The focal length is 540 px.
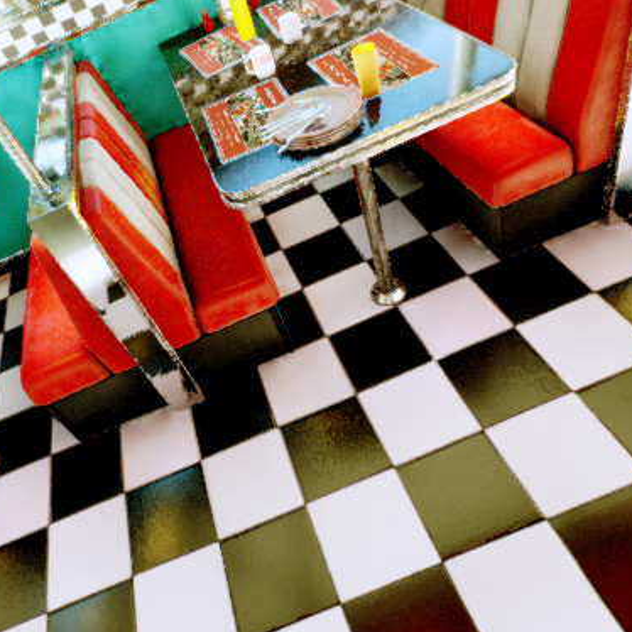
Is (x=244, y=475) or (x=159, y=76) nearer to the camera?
(x=244, y=475)

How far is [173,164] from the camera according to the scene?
279cm

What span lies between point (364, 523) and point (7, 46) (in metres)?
2.77

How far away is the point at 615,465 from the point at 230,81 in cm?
197

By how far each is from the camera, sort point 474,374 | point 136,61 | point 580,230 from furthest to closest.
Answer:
point 136,61
point 580,230
point 474,374

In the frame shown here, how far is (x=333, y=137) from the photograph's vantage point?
5.48 feet

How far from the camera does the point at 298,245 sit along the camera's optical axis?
284 cm

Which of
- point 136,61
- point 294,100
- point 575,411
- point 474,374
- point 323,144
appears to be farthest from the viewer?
point 136,61

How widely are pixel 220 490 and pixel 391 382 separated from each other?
2.54ft

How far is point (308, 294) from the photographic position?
8.49 ft

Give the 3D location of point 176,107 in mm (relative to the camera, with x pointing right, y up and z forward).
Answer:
(-828, 1232, 3059)

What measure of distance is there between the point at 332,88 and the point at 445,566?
1549mm

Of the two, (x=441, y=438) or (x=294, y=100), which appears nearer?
(x=294, y=100)

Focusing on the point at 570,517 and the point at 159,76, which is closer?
the point at 570,517

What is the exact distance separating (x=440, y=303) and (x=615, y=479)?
0.89m

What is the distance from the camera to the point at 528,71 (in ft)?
7.35

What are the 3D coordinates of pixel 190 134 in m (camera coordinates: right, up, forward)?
(-0.73, 1.04, 2.98)

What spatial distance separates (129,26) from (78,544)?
250 centimetres

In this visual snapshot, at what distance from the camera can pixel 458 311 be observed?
2.32 m

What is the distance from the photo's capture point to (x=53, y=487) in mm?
2195

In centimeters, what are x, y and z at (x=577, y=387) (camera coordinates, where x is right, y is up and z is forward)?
(88, -24, 200)

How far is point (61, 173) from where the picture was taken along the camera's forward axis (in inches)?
65.4

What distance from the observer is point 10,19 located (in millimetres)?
2461
